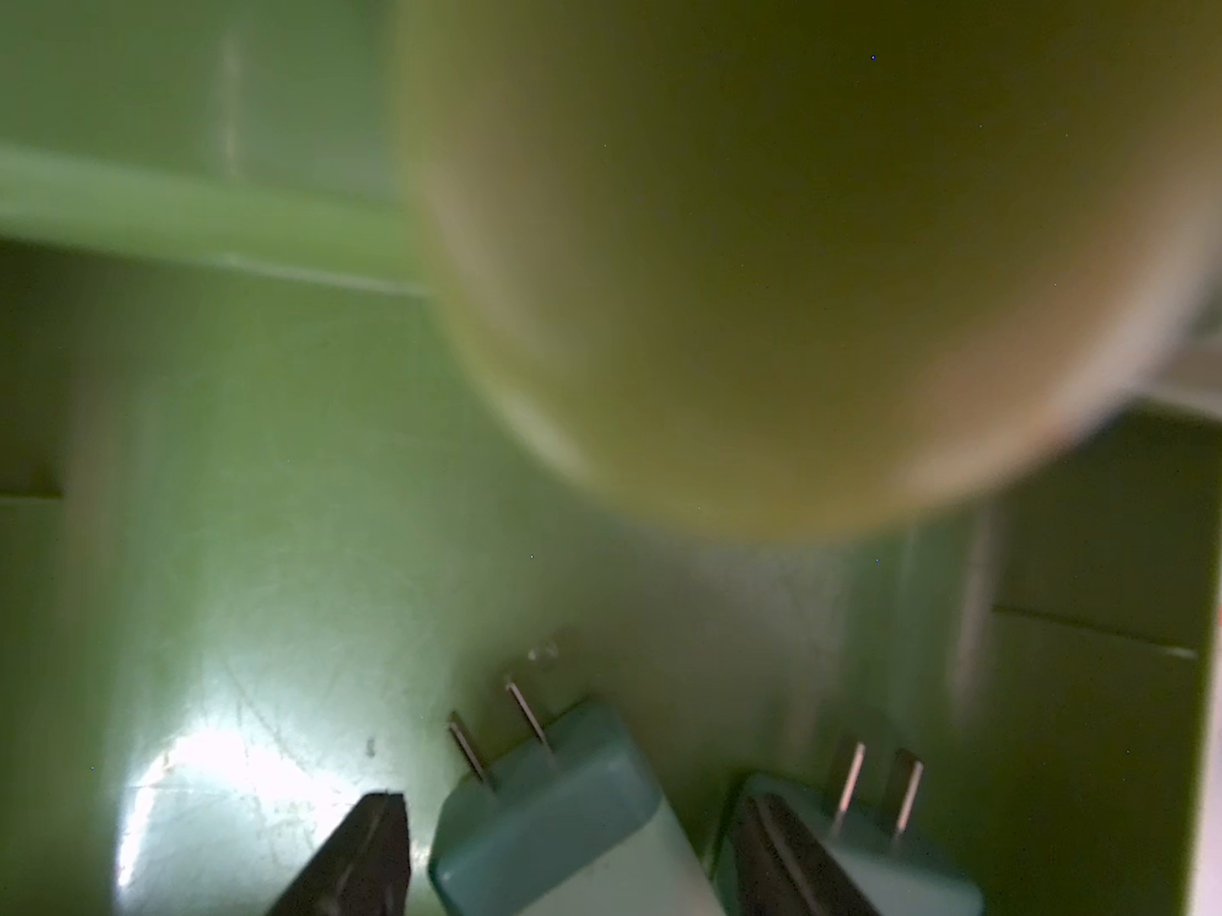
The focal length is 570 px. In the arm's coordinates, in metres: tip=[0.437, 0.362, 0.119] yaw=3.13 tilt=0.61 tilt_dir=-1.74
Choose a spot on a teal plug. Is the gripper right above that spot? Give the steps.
Teal plug: pixel (571, 867)
Spot straight below the gripper: (590, 825)
Error right in the image ≈ -0.003 m
Error up in the image ≈ -0.007 m
Image right, in the arm's axes = (cos(yaw), sin(yaw)) = (cos(3.13), sin(3.13)) = (-1.000, 0.012)
Image up, in the arm's axes = (-sin(yaw), cos(yaw)) = (-0.012, -1.000)
Move = error right · image right + error up · image up = -0.003 · (-1.000, 0.012) + (-0.007) · (-0.012, -1.000) = (0.003, 0.007) m
Goal = tip + move = (0.437, 0.362) + (0.003, 0.007) = (0.440, 0.369) m
Length of the move = √(0.003² + 0.007²) = 0.008 m
Lined up (within 0.02 m)? 0.008 < 0.02, so yes
